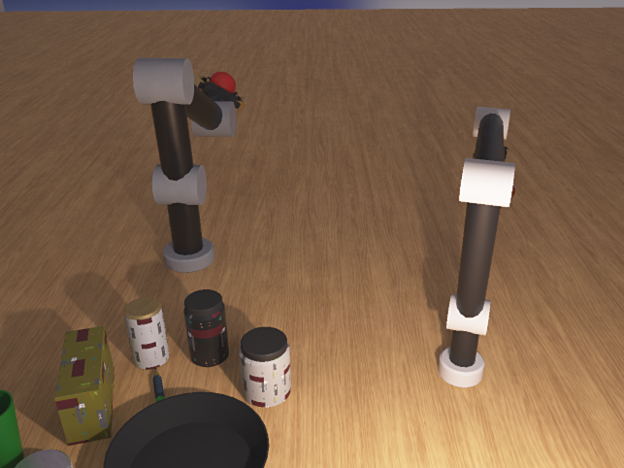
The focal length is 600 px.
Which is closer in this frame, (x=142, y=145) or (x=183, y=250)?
(x=183, y=250)

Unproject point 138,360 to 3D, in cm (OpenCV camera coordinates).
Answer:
(-31.7, 23.1, 109.5)

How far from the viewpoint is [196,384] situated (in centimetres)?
107.0

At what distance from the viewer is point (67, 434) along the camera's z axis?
37.02 inches

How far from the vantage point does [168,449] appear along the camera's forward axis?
0.939m

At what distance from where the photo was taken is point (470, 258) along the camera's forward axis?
89.7 cm

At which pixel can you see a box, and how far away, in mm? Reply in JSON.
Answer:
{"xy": [85, 385], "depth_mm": 924}

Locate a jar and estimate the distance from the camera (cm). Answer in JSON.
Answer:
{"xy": [206, 327], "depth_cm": 105.9}

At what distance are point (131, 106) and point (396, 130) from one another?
1146 millimetres

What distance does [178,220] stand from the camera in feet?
4.452

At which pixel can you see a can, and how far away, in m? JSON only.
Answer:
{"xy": [147, 333], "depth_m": 1.063}

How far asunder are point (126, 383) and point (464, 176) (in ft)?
2.286

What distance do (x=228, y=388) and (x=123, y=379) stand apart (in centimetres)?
19.5

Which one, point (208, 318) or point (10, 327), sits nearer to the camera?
point (208, 318)

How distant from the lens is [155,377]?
106.7cm

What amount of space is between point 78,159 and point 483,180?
1.617 metres

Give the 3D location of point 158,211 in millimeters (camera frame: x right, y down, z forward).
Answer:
(-430, -64, 1681)

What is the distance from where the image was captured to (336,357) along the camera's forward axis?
3.703ft

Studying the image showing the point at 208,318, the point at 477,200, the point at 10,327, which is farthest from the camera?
the point at 10,327

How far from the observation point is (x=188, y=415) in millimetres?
986
